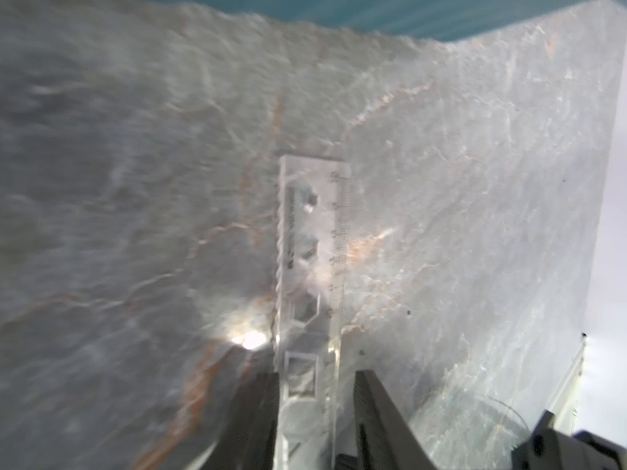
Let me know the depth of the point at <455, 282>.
~0.170 m
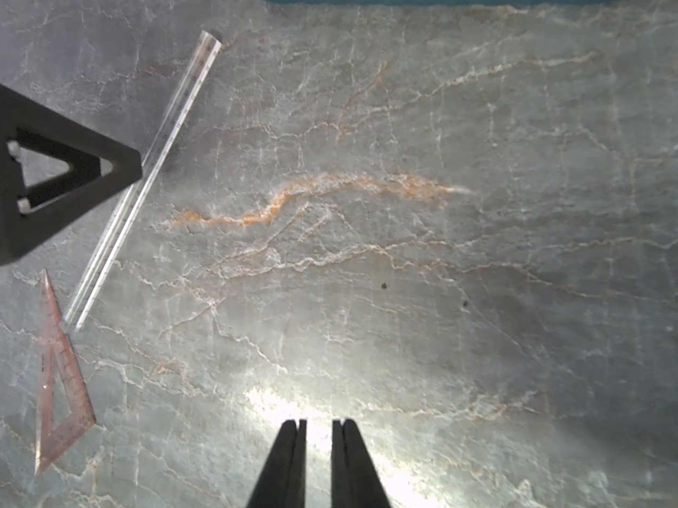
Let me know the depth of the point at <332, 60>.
~0.193 m
